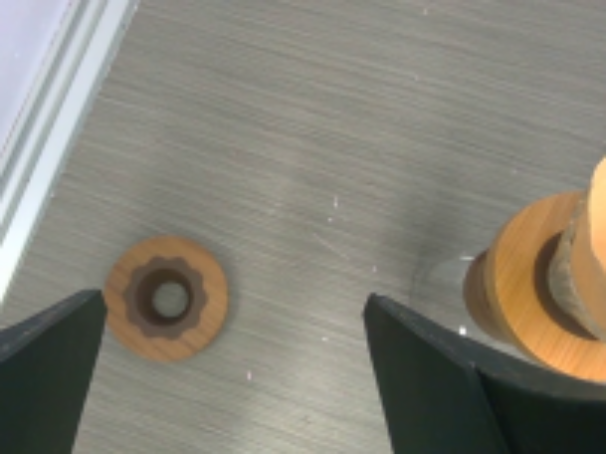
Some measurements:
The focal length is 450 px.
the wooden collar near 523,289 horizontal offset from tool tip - right: 0.15 meters
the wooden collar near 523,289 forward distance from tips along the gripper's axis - 0.05 meters
